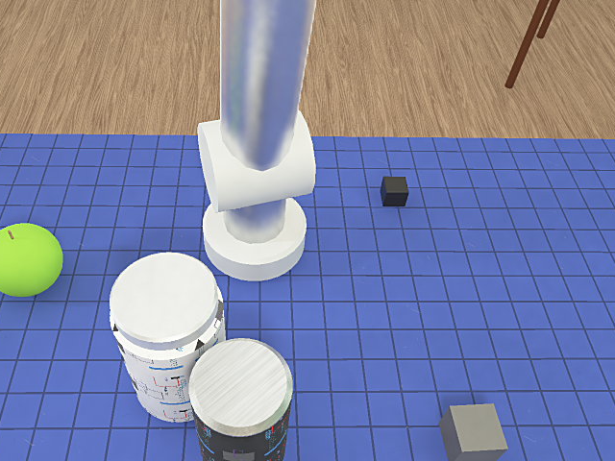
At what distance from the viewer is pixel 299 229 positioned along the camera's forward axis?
556 millimetres

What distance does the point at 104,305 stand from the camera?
0.524 meters

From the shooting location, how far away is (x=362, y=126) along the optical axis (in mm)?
1850

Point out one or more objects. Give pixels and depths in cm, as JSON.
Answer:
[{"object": "jar", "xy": [165, 327], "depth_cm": 36.5}, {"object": "can", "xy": [241, 401], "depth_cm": 35.1}, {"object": "block", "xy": [394, 191], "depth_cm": 61.3}]

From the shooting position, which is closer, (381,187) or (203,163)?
(203,163)

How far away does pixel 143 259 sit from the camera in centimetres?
39.8

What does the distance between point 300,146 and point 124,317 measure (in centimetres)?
19.7

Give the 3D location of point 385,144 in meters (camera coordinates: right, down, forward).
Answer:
(0.094, -0.103, 0.696)

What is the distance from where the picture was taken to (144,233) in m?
0.582

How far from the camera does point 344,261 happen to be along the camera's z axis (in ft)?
1.899

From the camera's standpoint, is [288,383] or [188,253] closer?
[288,383]

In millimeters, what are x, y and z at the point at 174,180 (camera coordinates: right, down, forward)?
(-149, -56, 634)

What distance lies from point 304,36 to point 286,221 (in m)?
0.232

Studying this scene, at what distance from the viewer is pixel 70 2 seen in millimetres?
2218

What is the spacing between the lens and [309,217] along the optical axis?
2.011 feet

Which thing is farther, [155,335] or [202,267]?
[202,267]

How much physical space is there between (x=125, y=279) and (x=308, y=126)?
1.497 meters

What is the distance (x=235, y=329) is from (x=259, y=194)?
131mm
